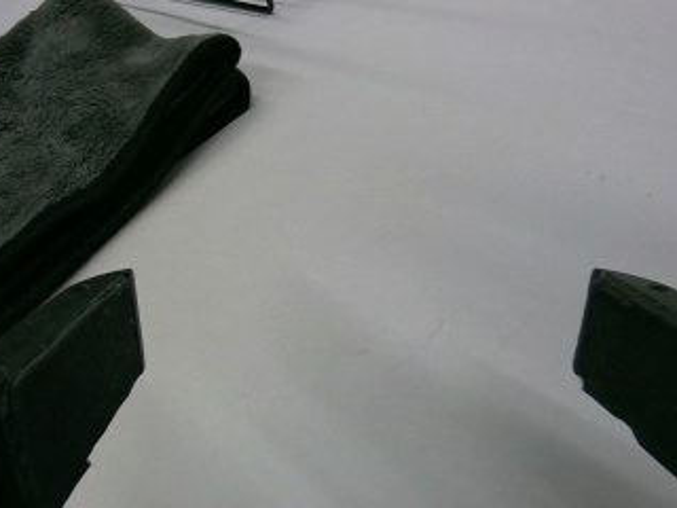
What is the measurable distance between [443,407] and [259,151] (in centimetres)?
14.2

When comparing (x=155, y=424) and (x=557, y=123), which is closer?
(x=155, y=424)

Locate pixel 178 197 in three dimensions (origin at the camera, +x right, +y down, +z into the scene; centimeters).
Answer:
(-7.3, -2.6, 20.6)

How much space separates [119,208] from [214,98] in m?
0.072

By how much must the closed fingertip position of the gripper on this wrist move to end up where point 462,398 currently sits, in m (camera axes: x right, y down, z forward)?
(0.032, 0.032, 0.017)

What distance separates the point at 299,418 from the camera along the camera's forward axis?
13.4 centimetres

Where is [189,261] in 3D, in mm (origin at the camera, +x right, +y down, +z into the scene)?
(-60, 3, 181)

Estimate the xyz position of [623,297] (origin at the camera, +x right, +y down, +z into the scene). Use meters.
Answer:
(0.048, 0.007, 0.080)

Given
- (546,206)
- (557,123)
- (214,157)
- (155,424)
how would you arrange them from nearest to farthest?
(155,424) < (546,206) < (557,123) < (214,157)

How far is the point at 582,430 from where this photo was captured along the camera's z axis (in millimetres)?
120

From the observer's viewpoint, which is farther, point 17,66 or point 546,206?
point 17,66

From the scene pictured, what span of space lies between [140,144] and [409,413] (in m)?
0.160

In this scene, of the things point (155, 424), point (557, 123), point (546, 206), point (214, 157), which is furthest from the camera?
point (214, 157)

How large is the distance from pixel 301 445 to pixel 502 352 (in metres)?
0.064

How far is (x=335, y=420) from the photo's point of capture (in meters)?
0.132

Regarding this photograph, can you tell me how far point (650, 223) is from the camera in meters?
0.153

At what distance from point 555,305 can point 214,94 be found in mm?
177

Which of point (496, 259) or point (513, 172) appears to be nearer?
point (496, 259)

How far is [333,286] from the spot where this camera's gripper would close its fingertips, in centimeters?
4.8

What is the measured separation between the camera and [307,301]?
15.9 centimetres

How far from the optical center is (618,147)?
6.91 inches

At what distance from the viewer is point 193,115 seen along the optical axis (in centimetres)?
21.7

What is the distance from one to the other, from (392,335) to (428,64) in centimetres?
15.0

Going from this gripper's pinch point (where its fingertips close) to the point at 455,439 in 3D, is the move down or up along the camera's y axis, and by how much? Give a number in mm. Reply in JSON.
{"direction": "down", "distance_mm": 41}

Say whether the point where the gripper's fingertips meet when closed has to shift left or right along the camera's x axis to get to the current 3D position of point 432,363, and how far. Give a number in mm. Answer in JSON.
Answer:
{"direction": "right", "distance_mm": 25}

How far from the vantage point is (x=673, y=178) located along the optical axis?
16.2cm

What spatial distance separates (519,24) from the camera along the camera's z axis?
0.238 m
